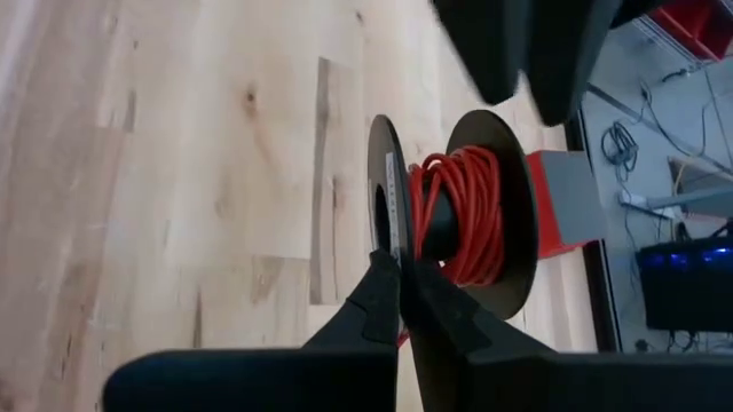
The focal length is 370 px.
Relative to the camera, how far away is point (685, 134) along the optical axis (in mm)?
2987

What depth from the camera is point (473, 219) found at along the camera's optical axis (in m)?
0.11

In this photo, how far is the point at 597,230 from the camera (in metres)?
0.38

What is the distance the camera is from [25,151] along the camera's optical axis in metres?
0.19

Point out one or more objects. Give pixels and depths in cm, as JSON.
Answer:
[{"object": "black spool", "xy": [451, 218], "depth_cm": 11.7}]

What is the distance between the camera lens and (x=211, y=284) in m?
0.22

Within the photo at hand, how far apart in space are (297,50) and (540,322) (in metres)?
0.35

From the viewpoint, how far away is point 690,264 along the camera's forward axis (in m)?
1.95

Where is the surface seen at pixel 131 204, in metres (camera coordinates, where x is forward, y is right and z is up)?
(0.209, -0.135, 0.002)

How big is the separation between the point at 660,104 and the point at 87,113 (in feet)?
12.01

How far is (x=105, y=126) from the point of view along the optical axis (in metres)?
0.21

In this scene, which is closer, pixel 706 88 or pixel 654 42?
pixel 654 42

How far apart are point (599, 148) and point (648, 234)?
648 millimetres

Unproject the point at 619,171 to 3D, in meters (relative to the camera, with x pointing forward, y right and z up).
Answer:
(2.265, 1.543, 0.226)

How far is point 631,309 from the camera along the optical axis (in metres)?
1.98

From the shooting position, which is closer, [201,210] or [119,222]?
[119,222]

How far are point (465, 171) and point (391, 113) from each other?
22.4 centimetres

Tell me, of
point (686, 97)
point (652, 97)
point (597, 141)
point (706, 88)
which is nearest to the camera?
point (597, 141)
